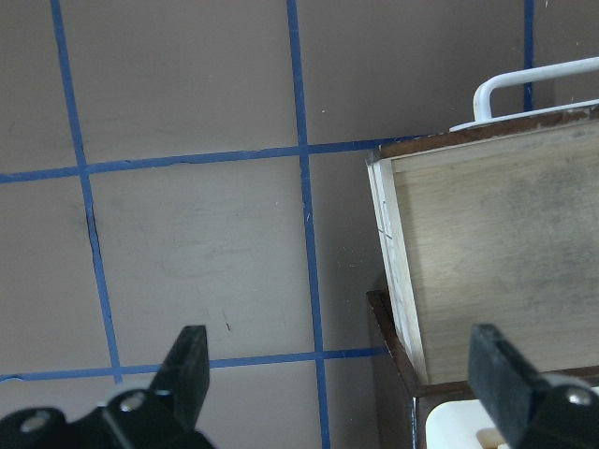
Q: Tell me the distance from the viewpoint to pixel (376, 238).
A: 19.2 inches
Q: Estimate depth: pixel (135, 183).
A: 18.7 inches
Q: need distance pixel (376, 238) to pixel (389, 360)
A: 6.3 inches
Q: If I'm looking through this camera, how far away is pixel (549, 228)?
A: 14.2 inches
